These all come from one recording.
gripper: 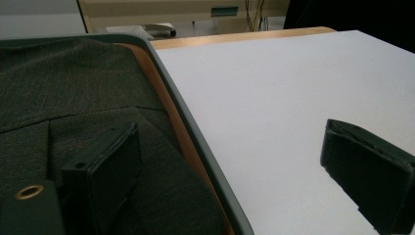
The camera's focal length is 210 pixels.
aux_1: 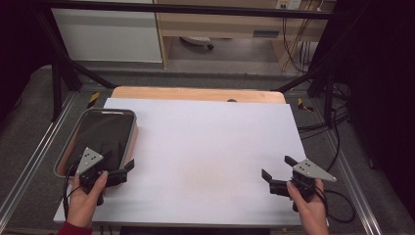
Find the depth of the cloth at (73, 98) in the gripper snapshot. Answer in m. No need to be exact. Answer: 0.15 metres.
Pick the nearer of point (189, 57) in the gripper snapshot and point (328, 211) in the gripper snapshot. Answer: Point (328, 211) in the gripper snapshot.
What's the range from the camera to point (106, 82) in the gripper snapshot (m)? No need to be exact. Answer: 0.18 metres.
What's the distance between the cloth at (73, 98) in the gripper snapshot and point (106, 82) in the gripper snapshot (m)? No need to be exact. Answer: 0.03 metres.
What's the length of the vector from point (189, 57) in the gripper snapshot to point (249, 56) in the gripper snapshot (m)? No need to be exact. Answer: 0.12 metres.
